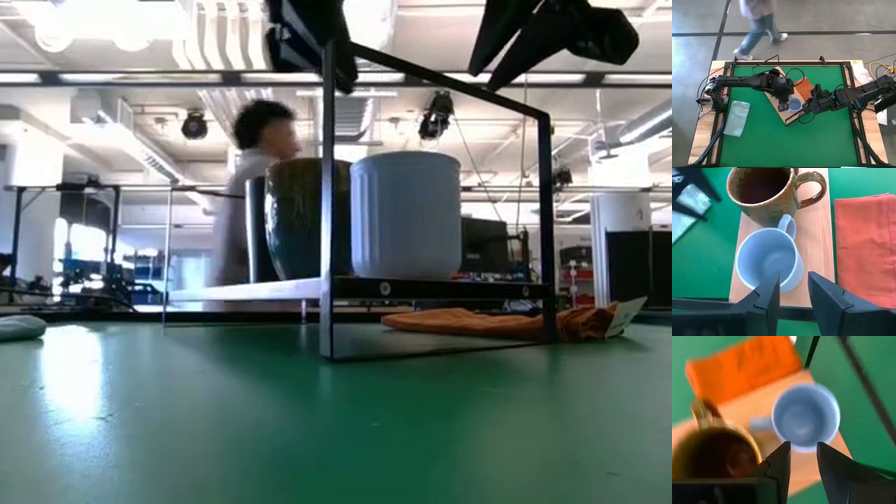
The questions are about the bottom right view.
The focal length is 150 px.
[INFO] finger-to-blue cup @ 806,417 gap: 147 millimetres
